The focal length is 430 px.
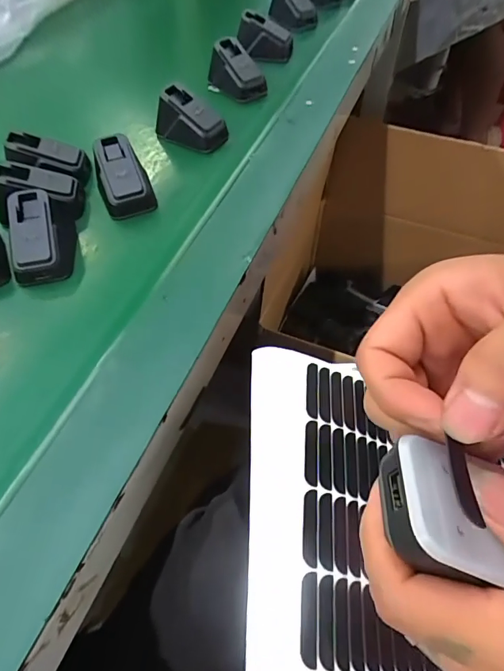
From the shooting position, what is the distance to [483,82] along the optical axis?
4.310 ft

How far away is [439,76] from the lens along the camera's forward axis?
163.0 cm

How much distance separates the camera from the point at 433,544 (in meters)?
0.126

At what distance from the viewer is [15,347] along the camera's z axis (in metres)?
0.304

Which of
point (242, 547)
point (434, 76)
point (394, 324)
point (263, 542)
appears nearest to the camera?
point (394, 324)

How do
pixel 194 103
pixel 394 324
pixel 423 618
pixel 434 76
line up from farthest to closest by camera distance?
pixel 434 76 → pixel 194 103 → pixel 394 324 → pixel 423 618

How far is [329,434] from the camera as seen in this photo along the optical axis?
0.254 metres

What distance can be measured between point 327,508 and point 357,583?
0.037m

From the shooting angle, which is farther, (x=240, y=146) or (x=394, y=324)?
(x=240, y=146)

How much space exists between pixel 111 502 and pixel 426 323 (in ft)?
0.611

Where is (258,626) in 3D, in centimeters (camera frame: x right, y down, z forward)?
(0.3, 13.1, 19.3)

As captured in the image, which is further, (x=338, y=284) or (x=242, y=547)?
(x=338, y=284)

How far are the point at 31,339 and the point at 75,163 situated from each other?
0.588 feet

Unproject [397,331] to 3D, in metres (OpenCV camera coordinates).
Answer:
(0.057, -0.001, 0.168)

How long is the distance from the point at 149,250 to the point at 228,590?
253 mm

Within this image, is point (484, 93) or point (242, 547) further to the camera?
point (484, 93)

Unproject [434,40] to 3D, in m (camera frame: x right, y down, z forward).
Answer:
(0.325, -0.526, 0.762)

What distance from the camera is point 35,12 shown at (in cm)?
58.3

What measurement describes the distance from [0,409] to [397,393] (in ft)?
0.828

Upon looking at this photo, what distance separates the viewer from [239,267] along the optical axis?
0.328 m

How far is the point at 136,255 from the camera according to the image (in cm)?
34.9

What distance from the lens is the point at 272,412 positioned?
0.252m

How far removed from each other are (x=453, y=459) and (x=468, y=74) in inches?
67.11
